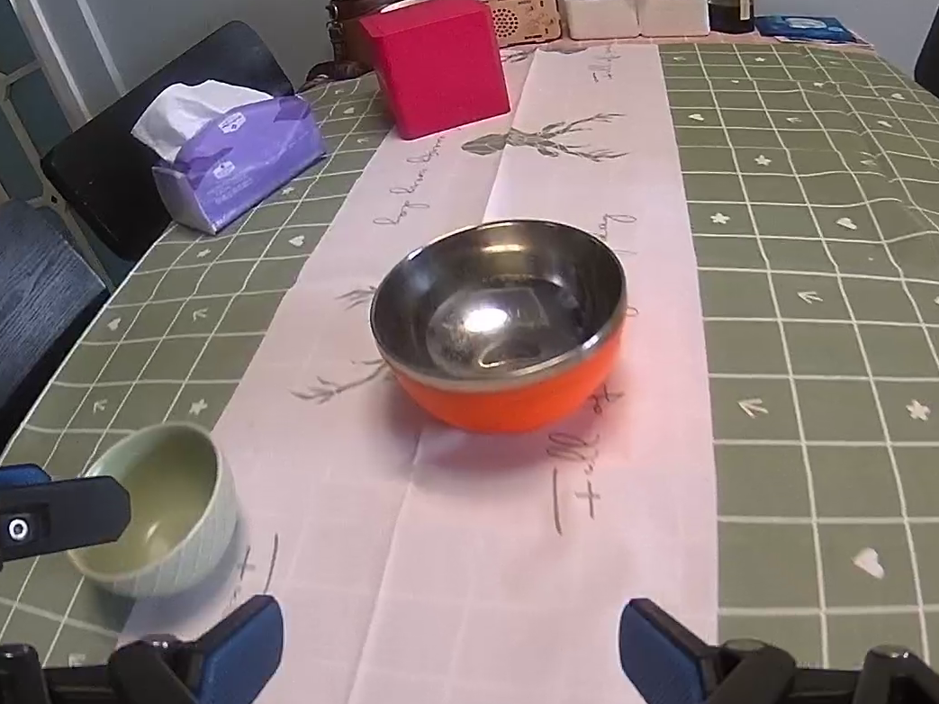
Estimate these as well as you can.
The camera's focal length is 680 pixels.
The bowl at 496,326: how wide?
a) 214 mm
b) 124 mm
b
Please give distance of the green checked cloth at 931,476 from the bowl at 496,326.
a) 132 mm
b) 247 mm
b
